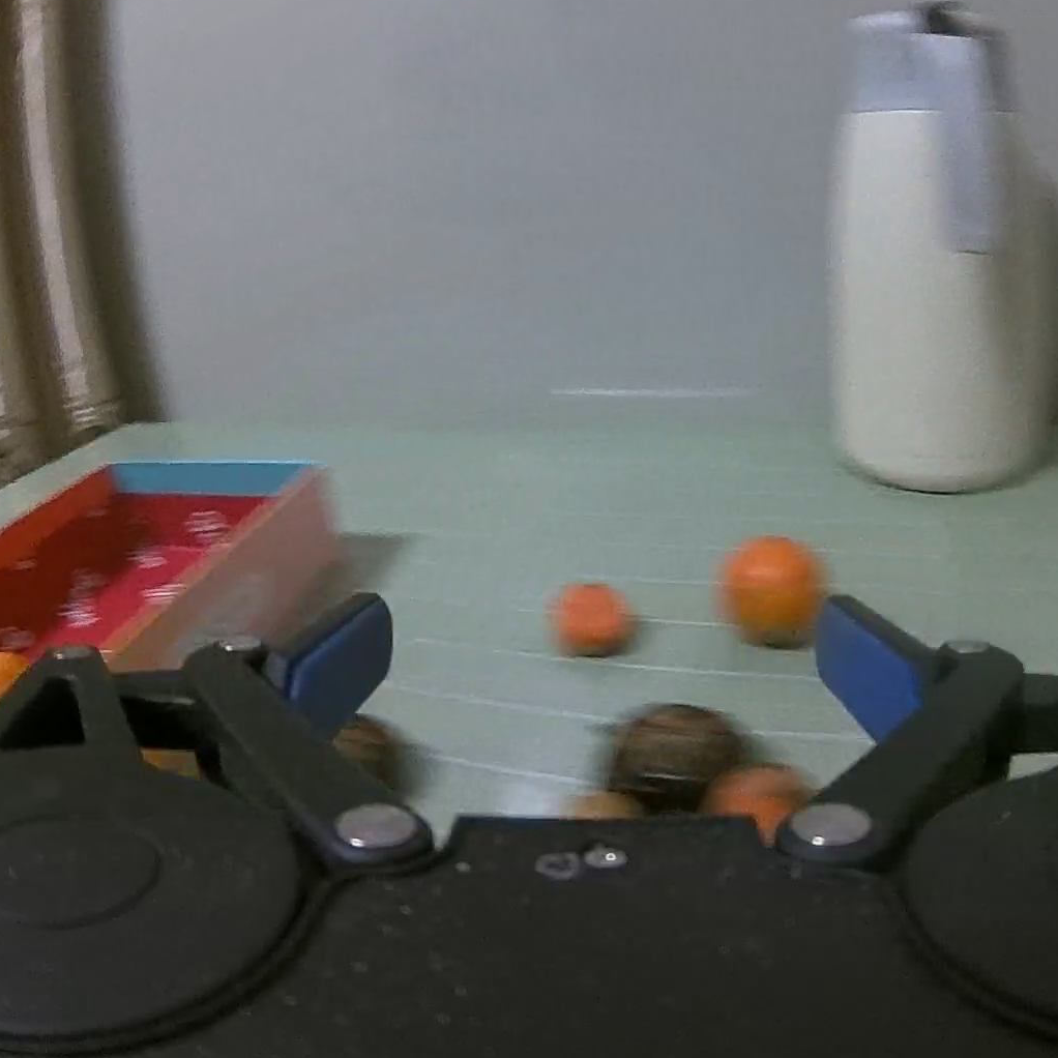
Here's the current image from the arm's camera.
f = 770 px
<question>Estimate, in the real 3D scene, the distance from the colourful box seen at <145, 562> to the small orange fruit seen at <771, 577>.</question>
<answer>It comes to 36.8 centimetres.</answer>
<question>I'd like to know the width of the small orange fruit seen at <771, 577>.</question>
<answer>Around 4.0 centimetres, I'd say.</answer>
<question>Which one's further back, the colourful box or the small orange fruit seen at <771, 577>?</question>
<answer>The colourful box is the more distant one.</answer>
